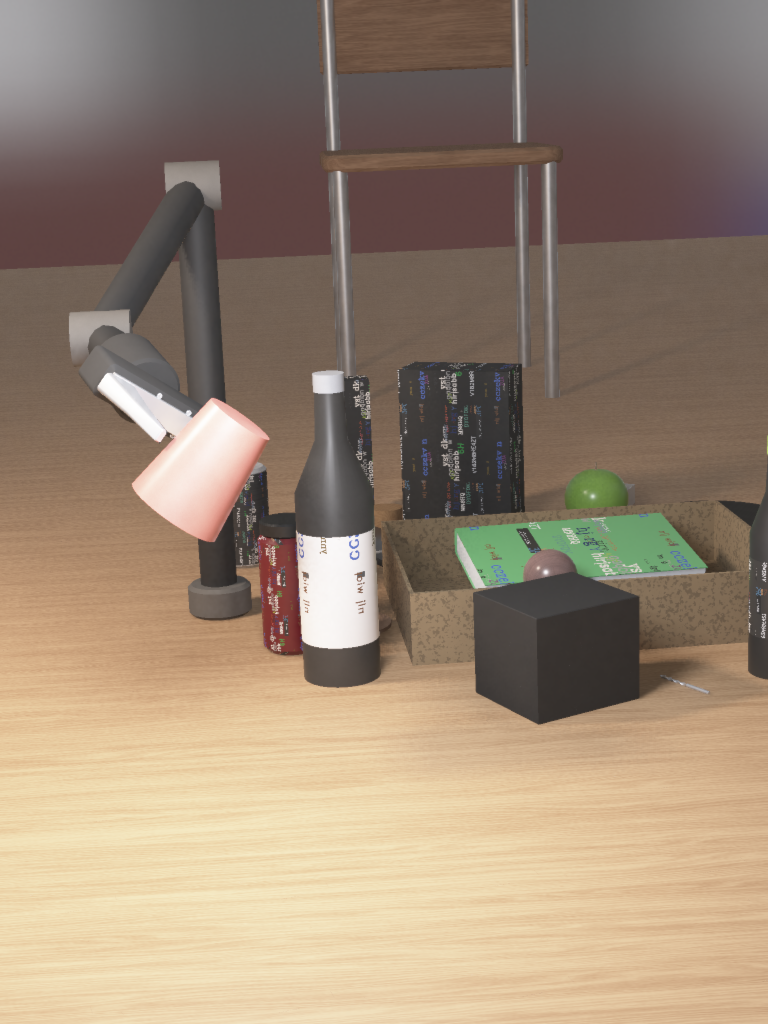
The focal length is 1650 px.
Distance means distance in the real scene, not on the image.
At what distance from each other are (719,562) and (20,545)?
2.971 feet

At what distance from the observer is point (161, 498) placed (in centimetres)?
135.6

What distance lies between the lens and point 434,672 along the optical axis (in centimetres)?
163.0

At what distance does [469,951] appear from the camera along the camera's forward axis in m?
1.09

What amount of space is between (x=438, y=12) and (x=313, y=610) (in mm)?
2034

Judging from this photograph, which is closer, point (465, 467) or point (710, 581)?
point (710, 581)

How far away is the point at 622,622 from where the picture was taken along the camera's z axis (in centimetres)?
150.8

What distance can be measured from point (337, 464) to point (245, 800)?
359mm

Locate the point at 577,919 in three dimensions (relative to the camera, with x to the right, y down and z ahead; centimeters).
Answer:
(13.2, 27.8, 112.9)

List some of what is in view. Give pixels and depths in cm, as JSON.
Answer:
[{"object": "bottle", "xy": [336, 550], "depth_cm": 156.5}]

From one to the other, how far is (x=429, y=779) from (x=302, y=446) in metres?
1.42

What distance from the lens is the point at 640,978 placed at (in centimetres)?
105.0

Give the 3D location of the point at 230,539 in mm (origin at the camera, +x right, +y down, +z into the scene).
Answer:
(-169, 30, 1823)

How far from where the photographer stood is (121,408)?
1.40m

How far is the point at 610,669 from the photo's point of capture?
4.958 ft

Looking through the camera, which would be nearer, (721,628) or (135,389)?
(135,389)

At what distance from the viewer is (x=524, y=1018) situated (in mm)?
1010

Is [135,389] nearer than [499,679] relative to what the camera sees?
Yes
